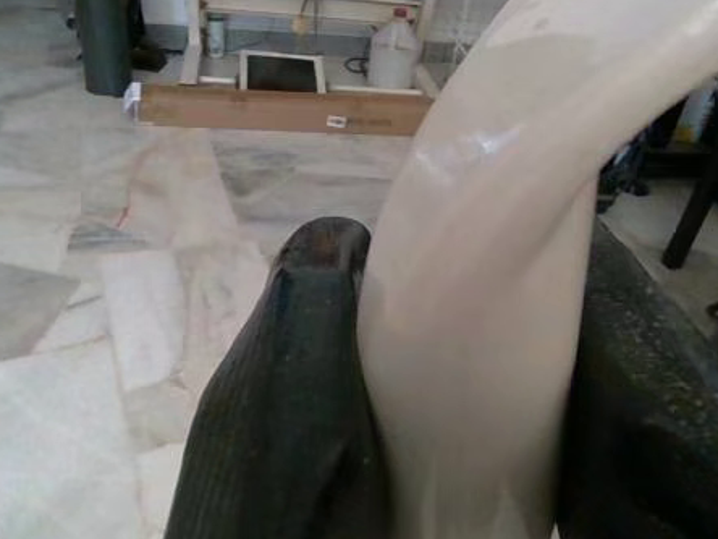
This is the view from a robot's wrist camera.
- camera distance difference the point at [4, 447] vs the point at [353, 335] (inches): 33
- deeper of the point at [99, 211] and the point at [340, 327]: point at [99, 211]
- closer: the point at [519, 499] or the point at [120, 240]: point at [519, 499]
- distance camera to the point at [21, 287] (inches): 45
